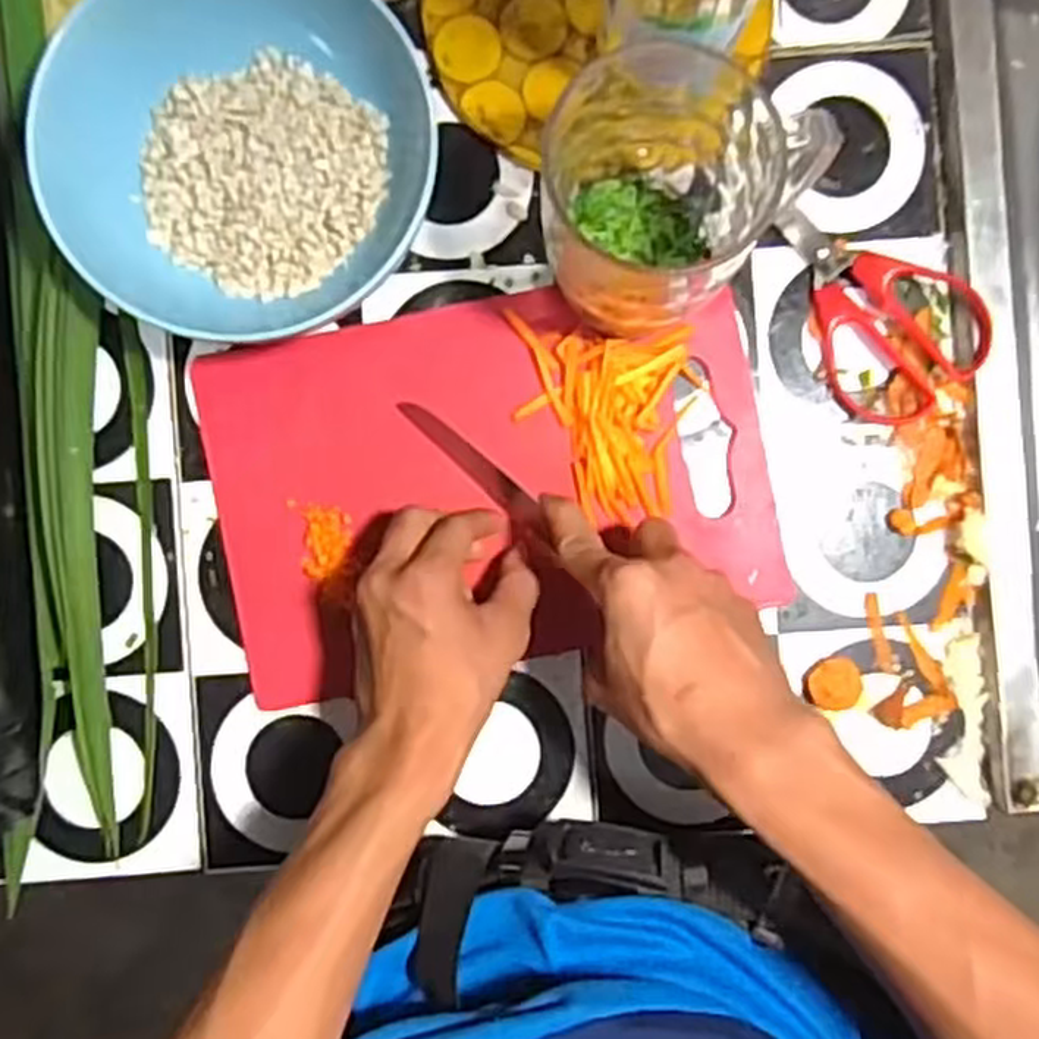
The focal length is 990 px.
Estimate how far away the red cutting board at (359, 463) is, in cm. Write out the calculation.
Edge pixels: (220, 536), (758, 428)
True size ≈ 27.6 cm
Apparent size = √((758 - 220)² + (536 - 428)²) = 549 px
Distance from the camera = focal length × true size / apparent size = 990 × 27.6 / 549 = 49.8 cm
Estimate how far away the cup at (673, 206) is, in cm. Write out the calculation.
Edge pixels: (541, 144), (841, 144)
True size ≈ 13.2 cm
Apparent size = 841 - 541 = 300 px
Distance from the camera = focal length × true size / apparent size = 990 × 13.2 / 300 = 43.6 cm
